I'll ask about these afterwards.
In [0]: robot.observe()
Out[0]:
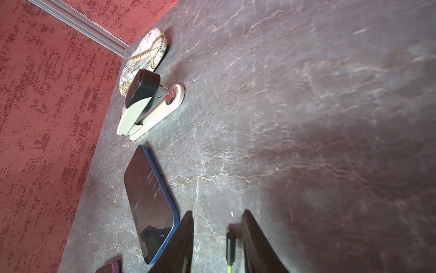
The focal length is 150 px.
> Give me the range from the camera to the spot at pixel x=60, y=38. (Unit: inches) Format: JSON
{"result_in": 17.4}
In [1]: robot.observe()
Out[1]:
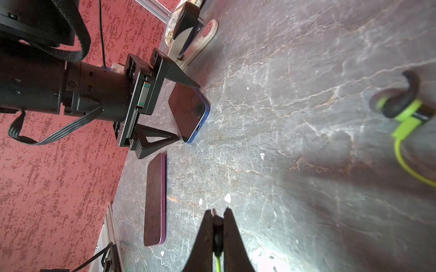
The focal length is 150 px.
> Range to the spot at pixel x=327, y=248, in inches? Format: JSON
{"result_in": 3.9}
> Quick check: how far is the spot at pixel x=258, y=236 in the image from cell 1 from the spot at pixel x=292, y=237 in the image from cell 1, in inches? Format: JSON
{"result_in": 1.1}
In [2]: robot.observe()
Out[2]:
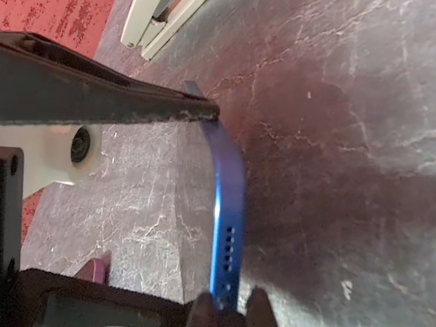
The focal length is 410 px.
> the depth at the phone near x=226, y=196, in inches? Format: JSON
{"result_in": 4.3}
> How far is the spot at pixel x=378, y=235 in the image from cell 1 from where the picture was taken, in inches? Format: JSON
{"result_in": 3.3}
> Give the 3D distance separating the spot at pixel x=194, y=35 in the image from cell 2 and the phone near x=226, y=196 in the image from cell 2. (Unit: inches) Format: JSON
{"result_in": 9.6}
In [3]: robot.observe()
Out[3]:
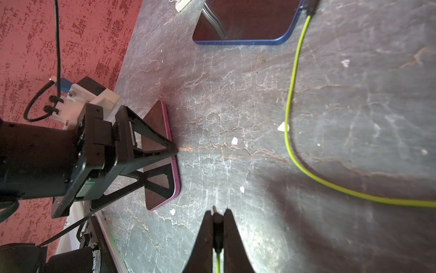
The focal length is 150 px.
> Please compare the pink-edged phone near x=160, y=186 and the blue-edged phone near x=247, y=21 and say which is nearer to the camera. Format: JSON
{"result": "blue-edged phone"}
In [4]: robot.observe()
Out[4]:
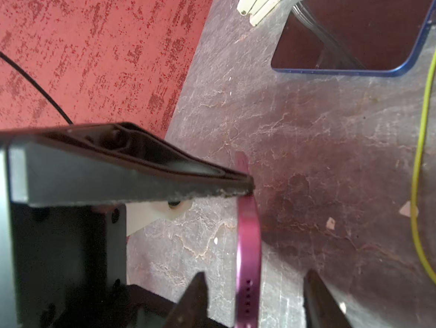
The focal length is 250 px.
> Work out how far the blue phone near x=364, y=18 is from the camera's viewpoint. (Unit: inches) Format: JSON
{"result_in": 6.6}
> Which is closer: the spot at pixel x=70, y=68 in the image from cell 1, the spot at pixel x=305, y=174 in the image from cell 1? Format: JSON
{"result": "spot at pixel x=305, y=174 in the image from cell 1"}
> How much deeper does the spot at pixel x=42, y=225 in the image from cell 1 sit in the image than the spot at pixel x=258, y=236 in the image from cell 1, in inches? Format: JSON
{"result_in": 13.4}
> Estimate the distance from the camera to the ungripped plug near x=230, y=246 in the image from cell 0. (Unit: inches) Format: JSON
{"result_in": 4.8}
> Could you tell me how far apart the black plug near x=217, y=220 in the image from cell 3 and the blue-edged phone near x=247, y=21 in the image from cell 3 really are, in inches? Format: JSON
{"result_in": 7.3}
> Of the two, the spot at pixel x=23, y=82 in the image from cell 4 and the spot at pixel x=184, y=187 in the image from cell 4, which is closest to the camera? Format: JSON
{"result": "spot at pixel x=184, y=187 in the image from cell 4"}
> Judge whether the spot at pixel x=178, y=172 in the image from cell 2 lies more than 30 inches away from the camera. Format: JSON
{"result": false}
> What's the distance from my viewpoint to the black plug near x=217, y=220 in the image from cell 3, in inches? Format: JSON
{"result_in": 3.3}
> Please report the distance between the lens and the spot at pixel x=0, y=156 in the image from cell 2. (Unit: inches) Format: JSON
{"result_in": 6.1}
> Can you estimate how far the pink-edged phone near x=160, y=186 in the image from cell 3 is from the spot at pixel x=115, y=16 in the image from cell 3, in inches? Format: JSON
{"result_in": 21.4}
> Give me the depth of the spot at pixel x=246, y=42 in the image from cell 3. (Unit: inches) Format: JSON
{"result_in": 6.7}
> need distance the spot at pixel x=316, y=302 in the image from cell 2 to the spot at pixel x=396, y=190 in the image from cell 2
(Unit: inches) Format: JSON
{"result_in": 1.9}
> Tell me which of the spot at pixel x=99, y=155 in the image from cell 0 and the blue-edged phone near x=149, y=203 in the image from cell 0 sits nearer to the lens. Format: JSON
{"result": "blue-edged phone near x=149, y=203 in the image from cell 0"}
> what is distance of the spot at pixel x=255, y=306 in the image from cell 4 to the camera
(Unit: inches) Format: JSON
{"result_in": 3.4}
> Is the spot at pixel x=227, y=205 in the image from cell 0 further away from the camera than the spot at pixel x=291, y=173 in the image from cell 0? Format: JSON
{"result": true}
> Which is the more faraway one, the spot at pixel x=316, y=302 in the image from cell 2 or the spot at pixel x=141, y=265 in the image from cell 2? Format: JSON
{"result": "spot at pixel x=141, y=265 in the image from cell 2"}
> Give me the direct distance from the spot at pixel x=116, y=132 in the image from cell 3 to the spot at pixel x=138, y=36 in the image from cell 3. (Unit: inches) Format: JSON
{"result_in": 15.9}
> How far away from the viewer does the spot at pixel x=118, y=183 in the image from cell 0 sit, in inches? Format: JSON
{"result_in": 11.8}
